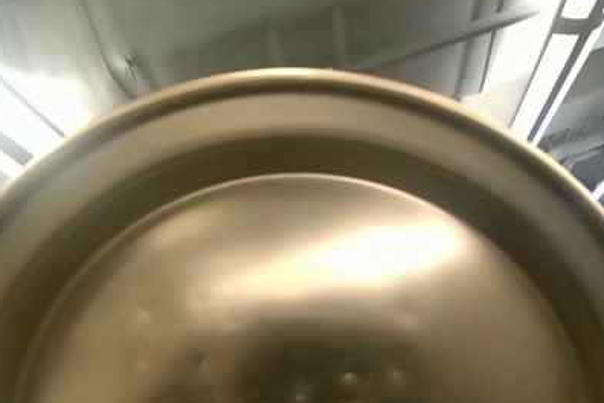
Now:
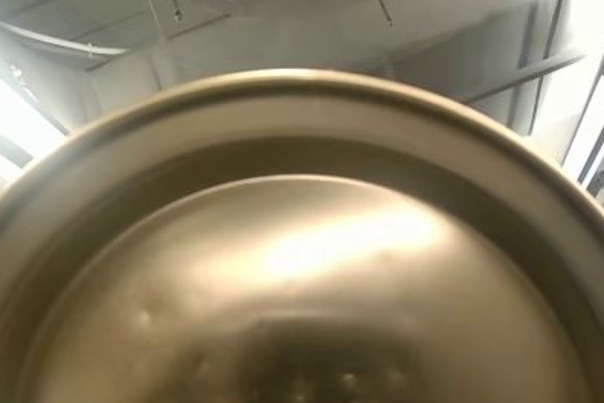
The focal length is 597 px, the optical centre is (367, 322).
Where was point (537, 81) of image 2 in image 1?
[490, 36]
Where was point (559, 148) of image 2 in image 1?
[508, 109]
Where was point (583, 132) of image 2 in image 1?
[533, 91]
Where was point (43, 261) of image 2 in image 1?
moved
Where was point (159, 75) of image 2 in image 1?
[88, 4]
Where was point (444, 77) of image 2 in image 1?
[395, 25]
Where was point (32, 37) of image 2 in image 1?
out of view
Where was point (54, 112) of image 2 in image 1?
out of view
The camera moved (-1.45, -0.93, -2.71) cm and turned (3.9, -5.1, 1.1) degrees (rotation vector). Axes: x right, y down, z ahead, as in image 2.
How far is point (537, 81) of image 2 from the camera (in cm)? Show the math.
Match in image 1: (490, 36)
Lens distortion: small
Without the rotation = (490, 36) rotated by (-3.9, 5.1, -1.1) degrees = (537, 76)
Parallax in y = 76 − 81 = -5 px, too small to triangulate
Depth ≈ 244.1 cm
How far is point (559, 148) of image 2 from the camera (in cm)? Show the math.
Match in image 1: (508, 109)
Lens distortion: small
Without the rotation = (508, 109) rotated by (-3.9, 5.1, -1.1) degrees = (558, 146)
Parallax in y = 146 − 148 = -2 px, too small to triangulate
Depth ≈ 325.7 cm
